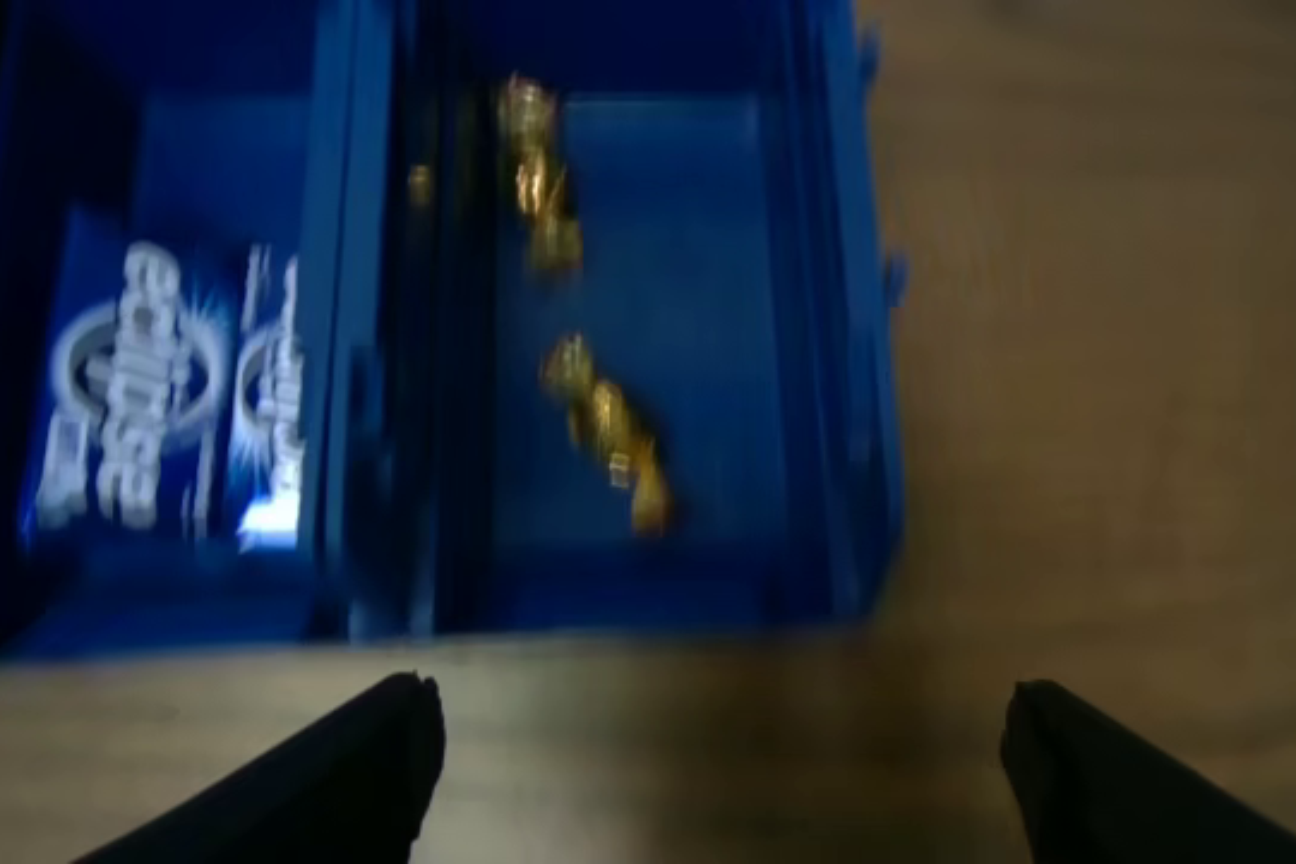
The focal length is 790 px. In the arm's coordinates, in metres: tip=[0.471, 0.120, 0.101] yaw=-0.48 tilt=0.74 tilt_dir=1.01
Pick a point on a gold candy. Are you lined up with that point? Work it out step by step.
Gold candy: at (606, 428)
Where the gripper would land if lowered vertically: (702, 657)
Gap right in the image ~ -0.029 m
Gap up in the image ~ 0.059 m
Image right, in the arm's axes = (cos(yaw), sin(yaw)) = (cos(-0.48), sin(-0.48)) = (0.887, -0.462)
Image up, in the arm's axes = (-sin(yaw), cos(yaw)) = (0.462, 0.887)
Move = gap right * image right + gap up * image up = -0.029 * (0.887, -0.462) + 0.059 * (0.462, 0.887) = (0.002, 0.066) m
Goal = tip + move = (0.471, 0.120) + (0.002, 0.066) = (0.473, 0.186) m
Length of the move = sqrt(0.002**2 + 0.066**2) = 0.066 m
Lined up (within 0.02 m)? 0.066 >= 0.02, so no
